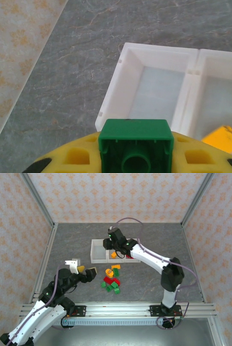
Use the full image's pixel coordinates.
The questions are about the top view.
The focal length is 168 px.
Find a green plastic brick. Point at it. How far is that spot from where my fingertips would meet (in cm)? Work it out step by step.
Where the fingertips would meet: at (139, 140), depth ≈ 9.3 cm
Green plastic brick: at (136, 147), depth ≈ 6.8 cm
Forward = object depth - fingertip depth = 6.8 - 9.3 = -2.5 cm
Right of the fingertips ≈ -0.1 cm
Down from the fingertips ≈ -0.7 cm
Total distance = √(forward² + right² + down²) = √((-2.5)² + (-0.1)² + (-0.7)²) = 2.6 cm
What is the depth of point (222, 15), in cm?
31.6
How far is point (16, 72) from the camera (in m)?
0.524
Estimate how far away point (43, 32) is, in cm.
57.9
